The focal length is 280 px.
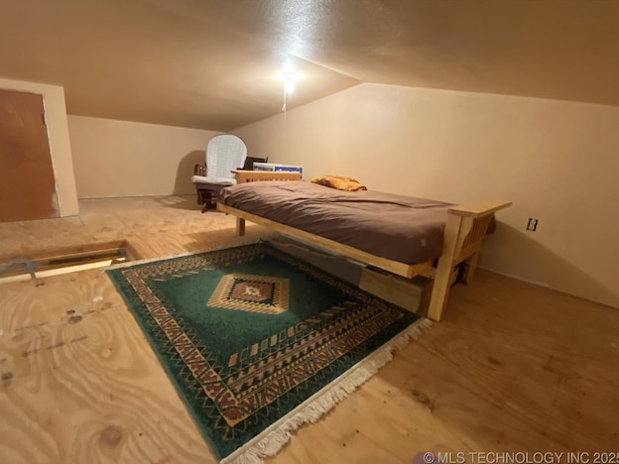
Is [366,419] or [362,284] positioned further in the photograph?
[362,284]

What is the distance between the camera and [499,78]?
1.99m

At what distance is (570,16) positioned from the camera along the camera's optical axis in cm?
103

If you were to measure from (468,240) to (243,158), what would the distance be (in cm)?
334

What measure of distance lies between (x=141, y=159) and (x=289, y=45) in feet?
11.6

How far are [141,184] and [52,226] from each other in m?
2.02

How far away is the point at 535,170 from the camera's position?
2318 millimetres

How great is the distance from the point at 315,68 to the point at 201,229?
204 cm

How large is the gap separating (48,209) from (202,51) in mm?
2450

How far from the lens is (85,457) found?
81cm

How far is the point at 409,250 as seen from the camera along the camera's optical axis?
1.42 meters

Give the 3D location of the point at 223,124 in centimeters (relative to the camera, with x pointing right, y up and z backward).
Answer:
(-149, 187, -494)

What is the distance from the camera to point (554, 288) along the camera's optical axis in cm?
230

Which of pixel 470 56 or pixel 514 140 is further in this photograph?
pixel 514 140

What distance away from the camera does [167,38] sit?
6.79 feet

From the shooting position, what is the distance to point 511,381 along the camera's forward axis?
1.24 meters

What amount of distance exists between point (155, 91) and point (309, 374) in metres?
3.46

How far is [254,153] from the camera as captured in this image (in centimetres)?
499

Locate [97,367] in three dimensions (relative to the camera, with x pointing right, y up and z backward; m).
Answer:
(-0.85, -0.55, -1.14)

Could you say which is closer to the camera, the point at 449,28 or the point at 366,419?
the point at 366,419

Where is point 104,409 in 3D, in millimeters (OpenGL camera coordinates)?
(-700, -609, -963)

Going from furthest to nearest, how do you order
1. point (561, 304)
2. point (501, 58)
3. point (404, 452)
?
1. point (561, 304)
2. point (501, 58)
3. point (404, 452)

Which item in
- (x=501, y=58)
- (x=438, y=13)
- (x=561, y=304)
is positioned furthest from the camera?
(x=561, y=304)
